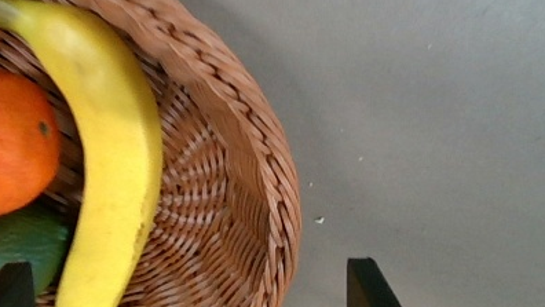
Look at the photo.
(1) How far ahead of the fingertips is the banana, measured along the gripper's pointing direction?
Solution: 8.8 cm
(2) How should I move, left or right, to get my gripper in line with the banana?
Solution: Left
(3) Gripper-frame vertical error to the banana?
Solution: Up: 1.2 cm
